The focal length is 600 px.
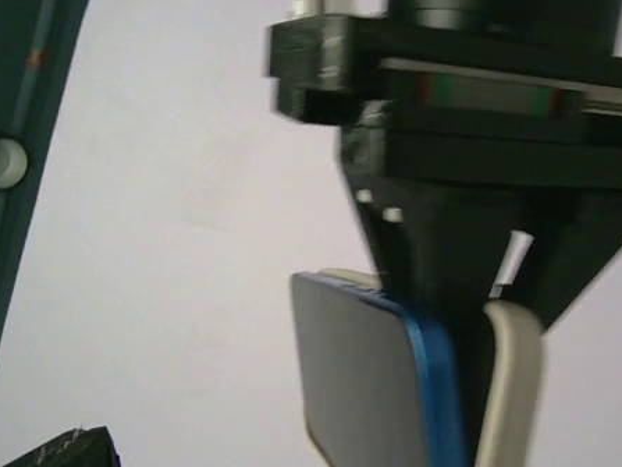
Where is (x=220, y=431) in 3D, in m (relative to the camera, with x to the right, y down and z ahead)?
(-0.091, 0.204, 0.632)

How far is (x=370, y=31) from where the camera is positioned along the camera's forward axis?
0.347 ft

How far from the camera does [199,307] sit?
656 millimetres

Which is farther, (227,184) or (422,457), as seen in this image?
(227,184)

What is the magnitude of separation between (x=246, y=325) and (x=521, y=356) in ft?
1.696

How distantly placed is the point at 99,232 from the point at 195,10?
27.4 centimetres

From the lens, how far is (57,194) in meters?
0.767

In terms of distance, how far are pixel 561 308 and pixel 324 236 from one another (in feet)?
1.481

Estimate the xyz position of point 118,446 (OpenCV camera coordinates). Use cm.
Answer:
(-21.1, 23.7, 69.4)

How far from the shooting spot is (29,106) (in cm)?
240.6

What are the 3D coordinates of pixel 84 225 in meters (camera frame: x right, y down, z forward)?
(-0.264, -0.009, 0.744)

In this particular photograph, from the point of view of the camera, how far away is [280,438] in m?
0.598

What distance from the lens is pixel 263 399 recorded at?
61.1cm

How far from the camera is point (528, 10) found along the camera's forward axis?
0.386 ft

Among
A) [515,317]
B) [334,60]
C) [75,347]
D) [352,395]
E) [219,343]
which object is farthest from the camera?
[75,347]

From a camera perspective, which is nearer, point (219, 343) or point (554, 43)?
point (554, 43)

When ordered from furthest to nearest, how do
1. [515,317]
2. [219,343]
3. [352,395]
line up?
[219,343], [352,395], [515,317]

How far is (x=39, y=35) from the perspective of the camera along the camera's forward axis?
2.458 metres

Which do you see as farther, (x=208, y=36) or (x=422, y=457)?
(x=208, y=36)

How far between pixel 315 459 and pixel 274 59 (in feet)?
1.656

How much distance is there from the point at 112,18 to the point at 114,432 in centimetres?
47.9

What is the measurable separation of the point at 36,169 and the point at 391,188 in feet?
7.613

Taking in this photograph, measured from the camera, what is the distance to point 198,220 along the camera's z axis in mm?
664
